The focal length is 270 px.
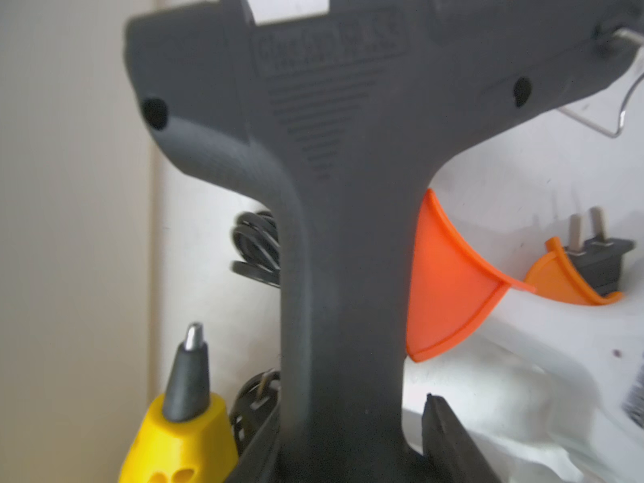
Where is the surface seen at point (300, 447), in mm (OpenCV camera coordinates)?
(-5, 43, 60)

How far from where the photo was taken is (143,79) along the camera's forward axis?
0.186ft

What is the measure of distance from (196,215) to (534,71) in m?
0.139

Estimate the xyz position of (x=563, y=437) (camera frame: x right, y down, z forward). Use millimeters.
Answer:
(111, 84, 118)

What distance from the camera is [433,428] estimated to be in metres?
0.075

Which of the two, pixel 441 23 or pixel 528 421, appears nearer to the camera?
pixel 441 23

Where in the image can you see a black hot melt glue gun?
(337, 125)

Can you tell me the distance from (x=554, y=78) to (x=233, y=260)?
126mm

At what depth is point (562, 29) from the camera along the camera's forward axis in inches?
2.24

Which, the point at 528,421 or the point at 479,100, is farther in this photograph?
the point at 528,421

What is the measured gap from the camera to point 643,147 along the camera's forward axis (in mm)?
119

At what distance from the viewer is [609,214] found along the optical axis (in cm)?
12.1

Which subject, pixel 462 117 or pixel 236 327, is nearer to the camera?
pixel 462 117

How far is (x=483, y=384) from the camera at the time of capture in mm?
128

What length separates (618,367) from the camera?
4.44 inches

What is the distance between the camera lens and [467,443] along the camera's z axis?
66 millimetres

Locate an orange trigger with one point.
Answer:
[445, 284]

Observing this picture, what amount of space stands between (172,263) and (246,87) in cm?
11.2

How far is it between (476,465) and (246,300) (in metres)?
0.110
